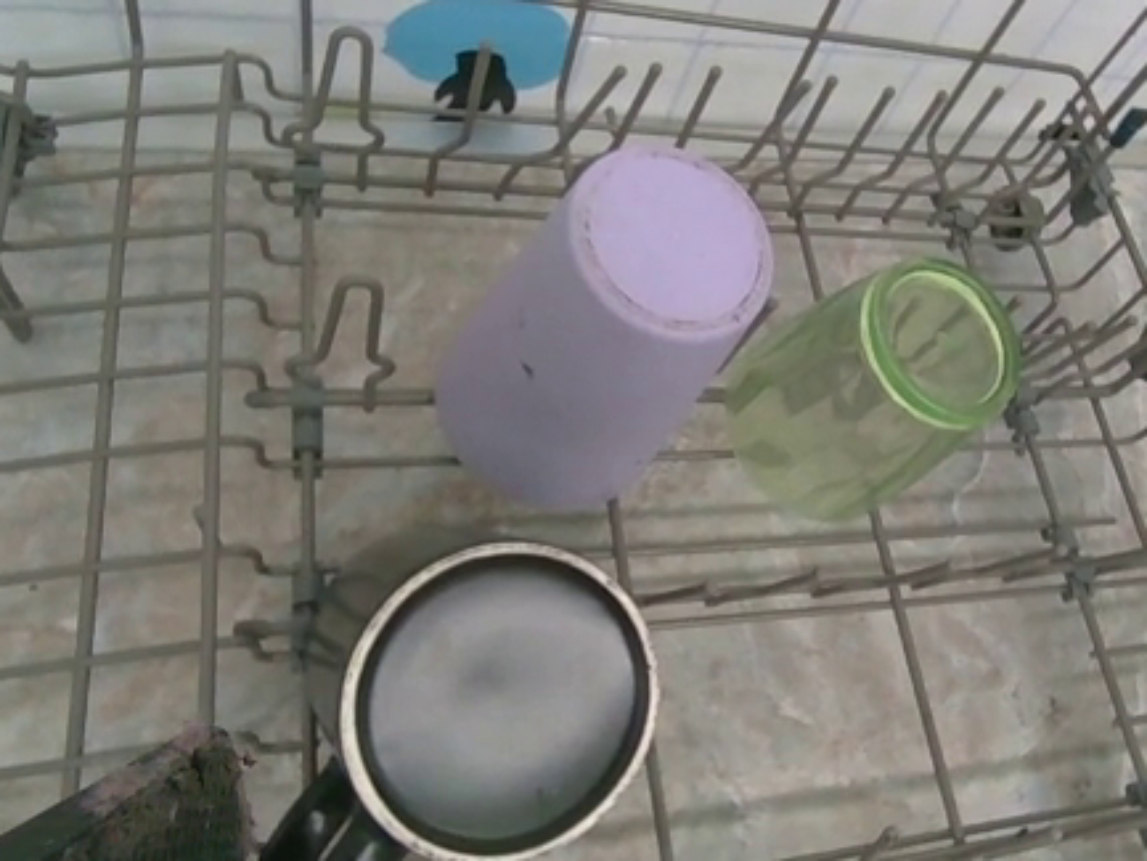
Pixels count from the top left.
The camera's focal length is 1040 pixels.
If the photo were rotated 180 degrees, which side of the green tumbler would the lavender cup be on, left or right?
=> Right
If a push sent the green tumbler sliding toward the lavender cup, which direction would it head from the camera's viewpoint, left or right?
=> Left
